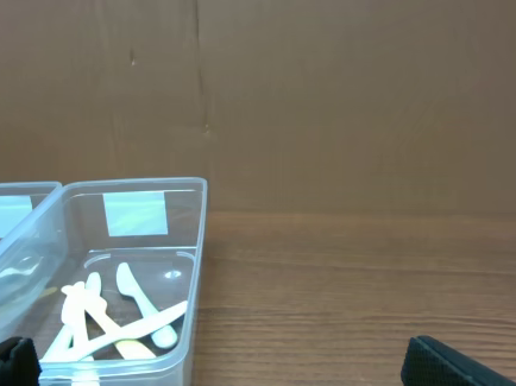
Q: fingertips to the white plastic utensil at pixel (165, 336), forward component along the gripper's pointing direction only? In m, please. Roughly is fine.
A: Roughly 0.21 metres.
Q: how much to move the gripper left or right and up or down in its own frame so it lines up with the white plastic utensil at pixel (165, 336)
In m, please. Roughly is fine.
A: You'd move 0.05 metres to the left and 0.19 metres down.
